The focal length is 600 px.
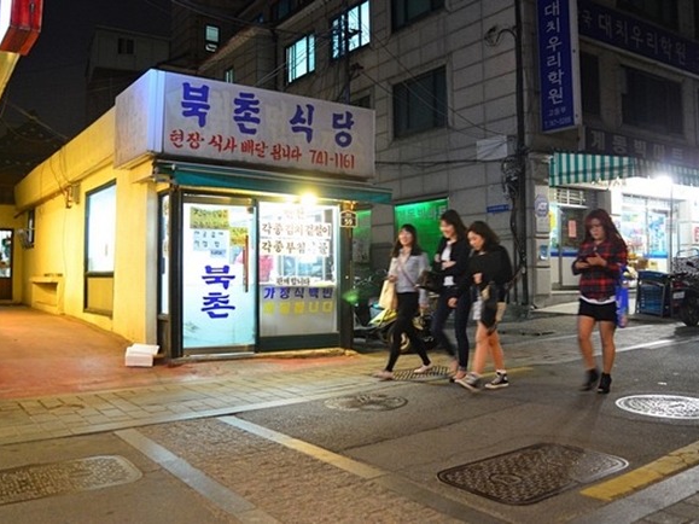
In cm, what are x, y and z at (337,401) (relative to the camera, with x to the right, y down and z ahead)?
(-13, 150, 642)

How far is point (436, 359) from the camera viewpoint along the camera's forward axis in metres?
9.22

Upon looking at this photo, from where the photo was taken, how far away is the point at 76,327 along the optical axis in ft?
37.6

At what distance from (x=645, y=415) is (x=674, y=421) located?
0.26 metres

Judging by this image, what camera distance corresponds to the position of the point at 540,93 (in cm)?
1540

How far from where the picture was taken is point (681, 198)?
2096 centimetres

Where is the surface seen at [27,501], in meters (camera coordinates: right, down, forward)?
(-2.01, 1.49, 3.69)

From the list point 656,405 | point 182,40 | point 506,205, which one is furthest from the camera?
point 182,40

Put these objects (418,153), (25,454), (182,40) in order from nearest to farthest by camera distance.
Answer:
(25,454) < (418,153) < (182,40)

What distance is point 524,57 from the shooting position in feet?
50.6

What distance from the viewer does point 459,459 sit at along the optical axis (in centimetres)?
450

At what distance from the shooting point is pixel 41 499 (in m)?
3.73

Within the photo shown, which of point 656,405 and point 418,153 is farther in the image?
point 418,153

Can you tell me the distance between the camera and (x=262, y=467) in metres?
4.34

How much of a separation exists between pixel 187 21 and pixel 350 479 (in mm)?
34717

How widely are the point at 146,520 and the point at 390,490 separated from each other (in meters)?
1.51

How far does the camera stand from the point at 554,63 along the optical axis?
14.9 meters

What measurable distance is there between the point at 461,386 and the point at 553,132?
10521mm

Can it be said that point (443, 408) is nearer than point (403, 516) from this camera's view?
No

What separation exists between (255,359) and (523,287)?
862 centimetres

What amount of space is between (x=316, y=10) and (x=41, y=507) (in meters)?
22.7

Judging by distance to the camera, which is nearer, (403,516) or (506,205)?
(403,516)

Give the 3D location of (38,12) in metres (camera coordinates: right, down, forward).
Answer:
(-3.27, -2.62, 6.22)
